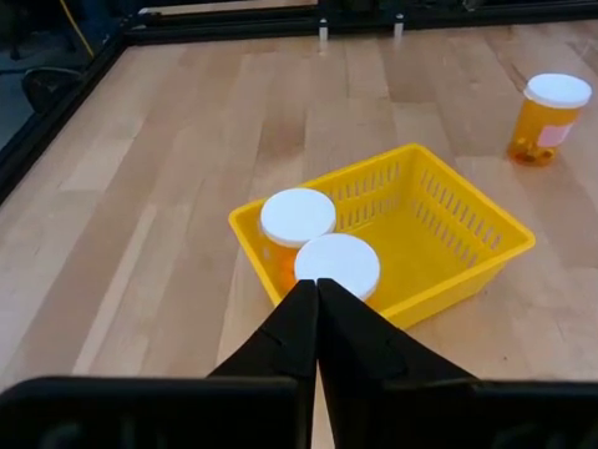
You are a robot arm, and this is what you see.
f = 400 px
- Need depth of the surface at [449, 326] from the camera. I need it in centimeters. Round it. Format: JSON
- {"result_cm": 26}
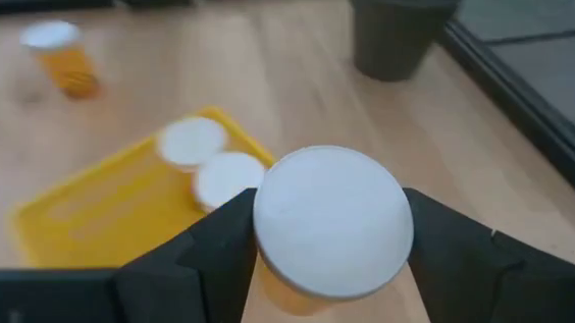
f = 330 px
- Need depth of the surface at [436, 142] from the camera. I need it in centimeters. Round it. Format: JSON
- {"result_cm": 33}
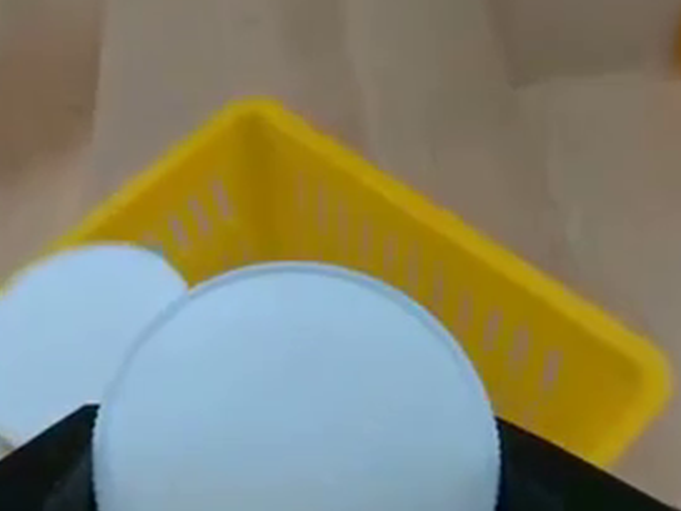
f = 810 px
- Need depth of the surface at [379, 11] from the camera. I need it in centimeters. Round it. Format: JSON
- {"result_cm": 30}
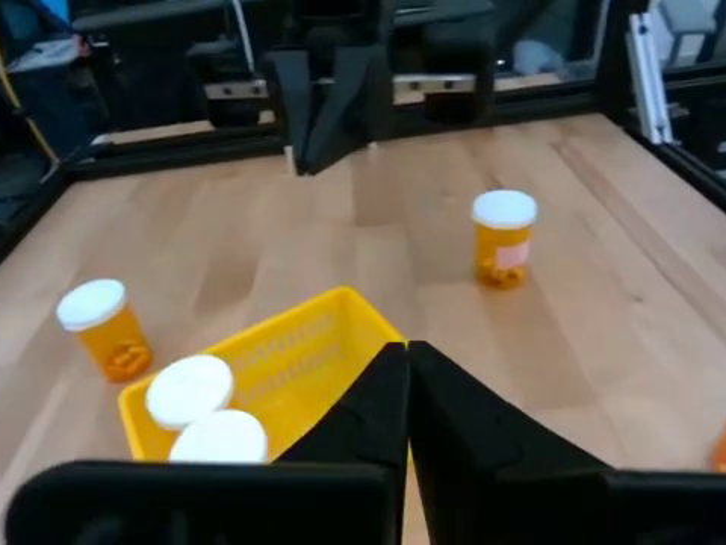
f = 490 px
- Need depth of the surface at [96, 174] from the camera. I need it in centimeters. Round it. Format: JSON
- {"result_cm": 65}
